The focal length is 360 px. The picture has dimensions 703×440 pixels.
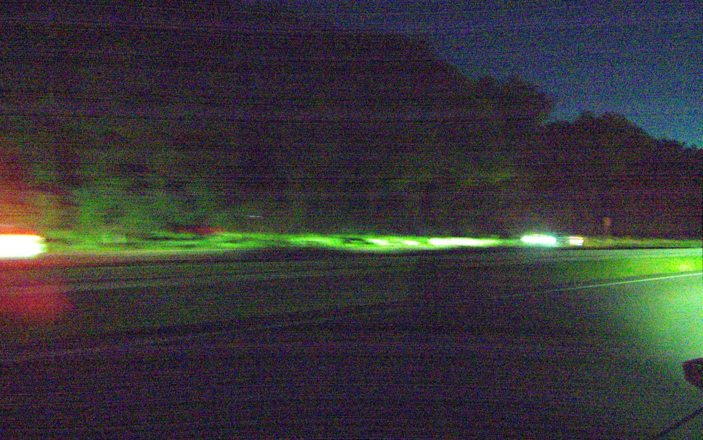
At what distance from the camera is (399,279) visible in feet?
24.0

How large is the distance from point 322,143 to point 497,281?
21.8m

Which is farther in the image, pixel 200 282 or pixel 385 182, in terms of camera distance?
pixel 385 182

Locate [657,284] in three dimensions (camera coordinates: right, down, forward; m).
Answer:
(8.29, 1.61, 9.85)

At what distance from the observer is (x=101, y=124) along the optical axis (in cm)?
1786

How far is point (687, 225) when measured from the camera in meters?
63.4

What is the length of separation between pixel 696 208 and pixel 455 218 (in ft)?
179

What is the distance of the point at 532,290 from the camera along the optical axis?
8.46m

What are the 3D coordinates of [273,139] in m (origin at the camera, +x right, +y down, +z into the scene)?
(-6.40, -6.34, 28.72)

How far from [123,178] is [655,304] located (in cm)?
2479

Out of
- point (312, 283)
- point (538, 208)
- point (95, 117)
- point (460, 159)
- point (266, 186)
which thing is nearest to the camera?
point (312, 283)

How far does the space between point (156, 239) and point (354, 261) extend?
17.1m

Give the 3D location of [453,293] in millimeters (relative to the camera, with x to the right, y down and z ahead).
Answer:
(2160, 1474, 7826)

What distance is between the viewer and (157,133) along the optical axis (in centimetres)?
1836

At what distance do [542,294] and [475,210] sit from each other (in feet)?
94.2

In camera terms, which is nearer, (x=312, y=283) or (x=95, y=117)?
(x=312, y=283)

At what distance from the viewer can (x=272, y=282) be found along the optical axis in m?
6.70

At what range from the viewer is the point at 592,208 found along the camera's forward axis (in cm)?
5020

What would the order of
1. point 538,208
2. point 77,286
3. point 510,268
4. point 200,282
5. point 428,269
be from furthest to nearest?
point 538,208 → point 510,268 → point 428,269 → point 200,282 → point 77,286

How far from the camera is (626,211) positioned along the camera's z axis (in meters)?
52.3

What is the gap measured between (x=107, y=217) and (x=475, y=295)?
75.1 ft

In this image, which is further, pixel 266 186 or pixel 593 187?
pixel 593 187

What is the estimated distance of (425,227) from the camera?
1253 inches
